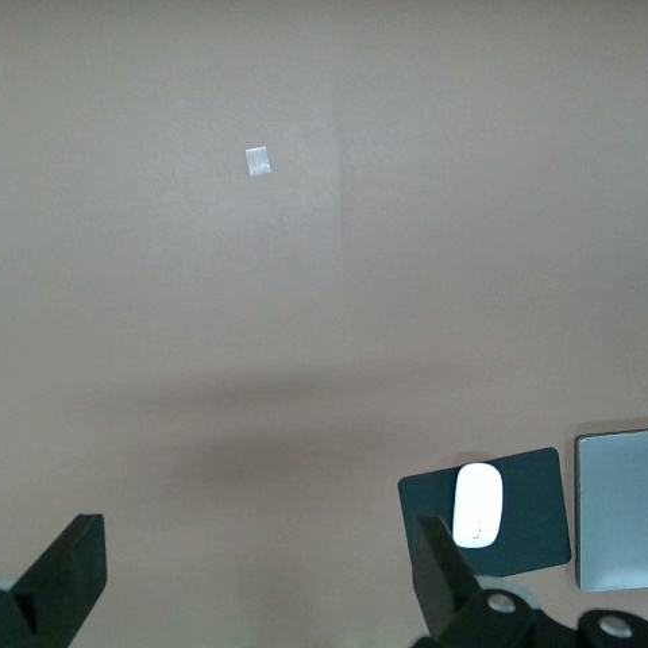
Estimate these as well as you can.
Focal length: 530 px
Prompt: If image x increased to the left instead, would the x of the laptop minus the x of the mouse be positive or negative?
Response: negative

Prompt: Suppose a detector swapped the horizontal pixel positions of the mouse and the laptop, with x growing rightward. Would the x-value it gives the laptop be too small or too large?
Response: too small

